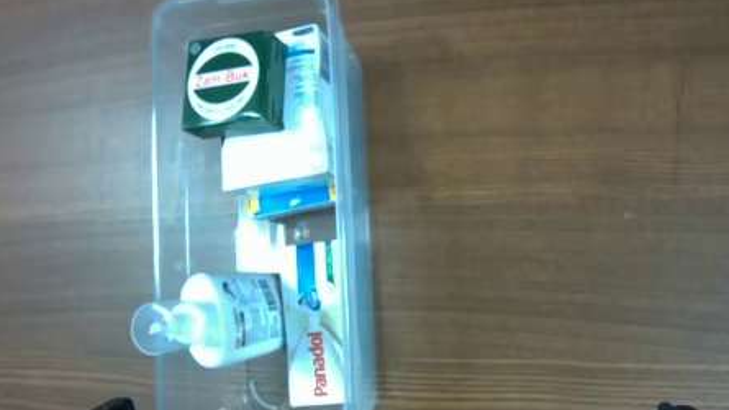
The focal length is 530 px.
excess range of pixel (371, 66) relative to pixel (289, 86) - 7.3 centimetres
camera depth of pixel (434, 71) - 42.7 centimetres
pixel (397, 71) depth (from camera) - 43.5 centimetres
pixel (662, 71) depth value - 38.0 centimetres
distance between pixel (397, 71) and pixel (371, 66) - 2.3 centimetres
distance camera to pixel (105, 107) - 50.4 centimetres
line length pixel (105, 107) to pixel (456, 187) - 32.6 centimetres
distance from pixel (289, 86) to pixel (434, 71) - 12.5 centimetres
